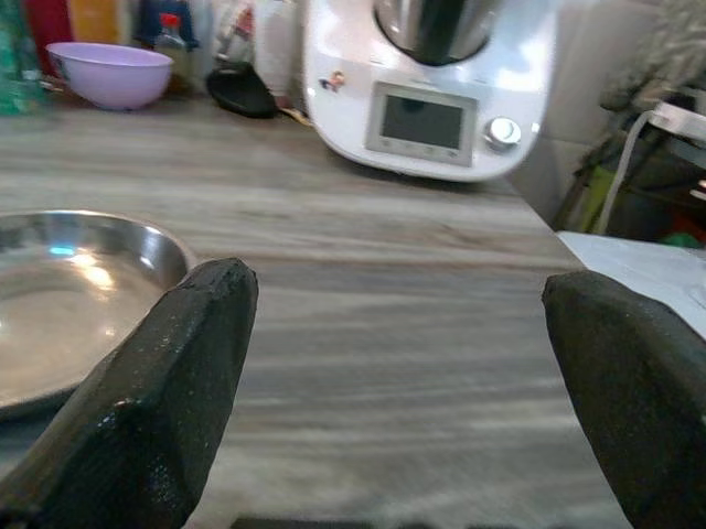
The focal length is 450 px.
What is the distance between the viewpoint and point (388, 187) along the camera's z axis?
1.579 ft

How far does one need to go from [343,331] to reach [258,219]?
0.489 ft

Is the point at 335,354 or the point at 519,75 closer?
the point at 335,354

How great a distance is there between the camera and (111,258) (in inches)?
10.06

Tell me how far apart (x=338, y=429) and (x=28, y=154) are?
0.395m

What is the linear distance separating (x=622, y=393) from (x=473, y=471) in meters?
0.138

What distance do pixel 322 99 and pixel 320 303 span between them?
0.962 ft

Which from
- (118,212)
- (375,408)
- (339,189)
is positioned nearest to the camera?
(375,408)

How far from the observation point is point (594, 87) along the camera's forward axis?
76.8 centimetres

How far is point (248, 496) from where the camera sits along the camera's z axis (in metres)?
0.168

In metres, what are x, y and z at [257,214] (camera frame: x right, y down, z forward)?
(-0.077, -0.038, 0.376)

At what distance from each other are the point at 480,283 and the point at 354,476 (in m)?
0.193

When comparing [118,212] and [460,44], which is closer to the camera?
[118,212]

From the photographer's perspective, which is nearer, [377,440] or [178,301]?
[178,301]

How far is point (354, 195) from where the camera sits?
1.469 feet

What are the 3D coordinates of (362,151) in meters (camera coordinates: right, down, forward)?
(0.014, -0.116, 0.481)

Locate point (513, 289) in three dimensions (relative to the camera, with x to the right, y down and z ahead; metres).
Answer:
(0.124, 0.023, 0.335)

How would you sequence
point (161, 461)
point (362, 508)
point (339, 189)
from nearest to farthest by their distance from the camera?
point (161, 461), point (362, 508), point (339, 189)

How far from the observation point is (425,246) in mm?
374

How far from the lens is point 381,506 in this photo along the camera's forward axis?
17.2cm

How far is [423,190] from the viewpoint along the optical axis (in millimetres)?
491

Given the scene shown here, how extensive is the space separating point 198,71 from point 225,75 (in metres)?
0.088

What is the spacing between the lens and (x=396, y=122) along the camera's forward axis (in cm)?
48.9
